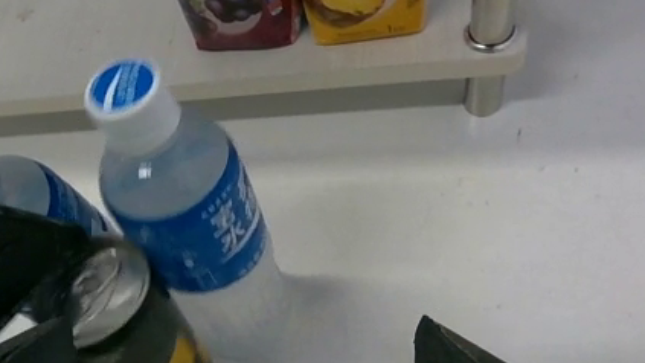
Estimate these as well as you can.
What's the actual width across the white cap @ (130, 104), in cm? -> Best guess: 2.7 cm.
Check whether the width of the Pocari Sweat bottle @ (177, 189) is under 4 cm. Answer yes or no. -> No
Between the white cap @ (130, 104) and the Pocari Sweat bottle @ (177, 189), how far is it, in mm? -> The distance is about 41 mm.
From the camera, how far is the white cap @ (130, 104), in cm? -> Maybe 21.2 cm.
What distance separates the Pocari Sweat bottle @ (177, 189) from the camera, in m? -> Around 0.239 m.
